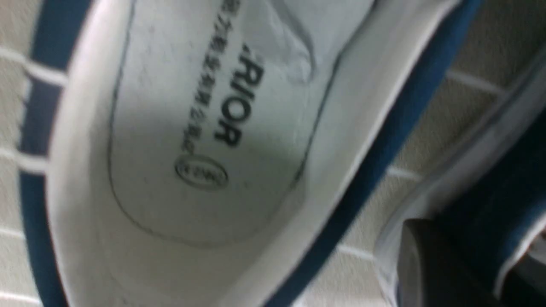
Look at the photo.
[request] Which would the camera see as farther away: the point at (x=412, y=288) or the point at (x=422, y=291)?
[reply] The point at (x=412, y=288)
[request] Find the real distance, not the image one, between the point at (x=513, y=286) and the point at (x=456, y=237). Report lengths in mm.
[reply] 24 mm
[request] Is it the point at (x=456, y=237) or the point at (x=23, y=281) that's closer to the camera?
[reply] The point at (x=456, y=237)
